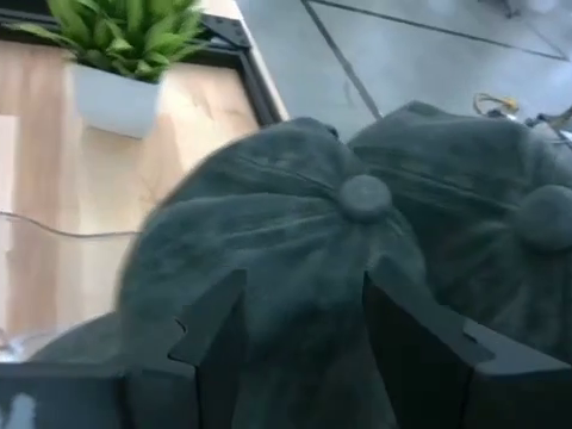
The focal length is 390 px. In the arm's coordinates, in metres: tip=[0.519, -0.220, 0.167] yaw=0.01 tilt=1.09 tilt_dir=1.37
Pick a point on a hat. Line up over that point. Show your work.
Hat: at (536, 262)
Spot straight below the gripper: (305, 283)
Gap right in the image ≈ 0.052 m
Gap up in the image ≈ -0.001 m
Image right, in the arm's axes = (cos(yaw), sin(yaw)) = (cos(0.01), sin(0.01)) = (1.000, 0.010)
Image up, in the arm's axes = (-sin(yaw), cos(yaw)) = (-0.010, 1.000)
Move = gap right * image right + gap up * image up = 0.052 * (1.000, 0.010) + (-0.001) * (-0.010, 1.000) = (0.052, 0.000) m
Target = tip + move = (0.519, -0.220) + (0.052, 0.000) = (0.571, -0.220) m
Length of the move = sqrt(0.052^2 + 0.000^2) = 0.052 m
Already lined up (within 0.02 m)? 0.052 >= 0.02, so no
